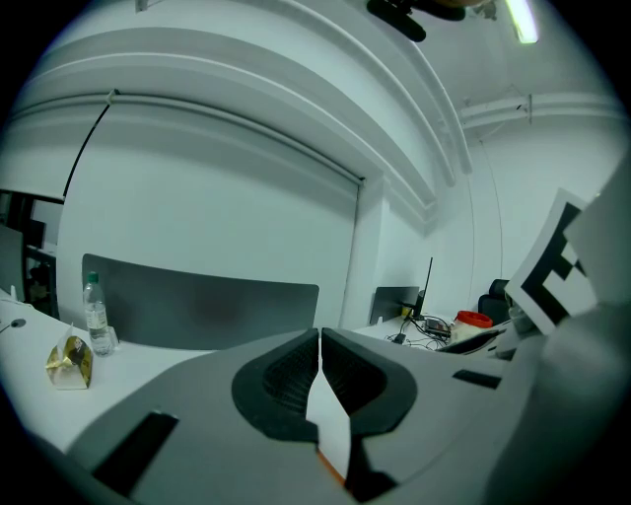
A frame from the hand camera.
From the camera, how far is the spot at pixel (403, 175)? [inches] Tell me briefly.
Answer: Looks like 46.2 in.
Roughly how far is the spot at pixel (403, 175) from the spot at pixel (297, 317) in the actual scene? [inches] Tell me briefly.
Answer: It's about 57.2 in.
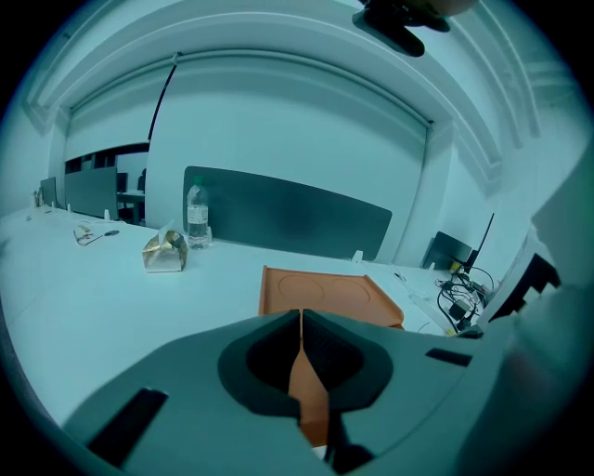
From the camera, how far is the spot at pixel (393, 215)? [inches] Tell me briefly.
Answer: Looks like 33.6 in.
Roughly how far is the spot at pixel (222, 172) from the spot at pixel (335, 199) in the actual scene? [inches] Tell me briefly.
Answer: It's about 16.0 in.
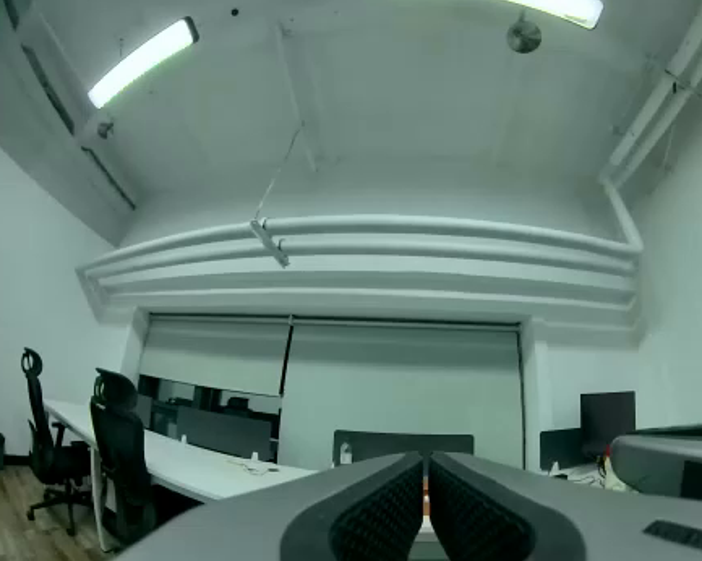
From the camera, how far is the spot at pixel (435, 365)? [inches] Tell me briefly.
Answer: Looks like 63.1 in.
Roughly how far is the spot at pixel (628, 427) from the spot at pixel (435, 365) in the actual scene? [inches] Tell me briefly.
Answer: It's about 55.9 in.
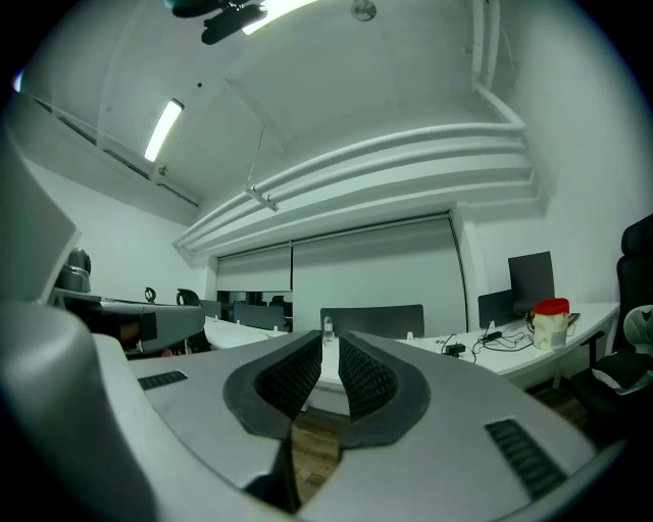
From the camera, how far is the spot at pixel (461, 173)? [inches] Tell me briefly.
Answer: Looks like 40.5 in.
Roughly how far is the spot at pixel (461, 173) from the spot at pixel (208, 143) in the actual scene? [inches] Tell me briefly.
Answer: It's about 135.8 in.
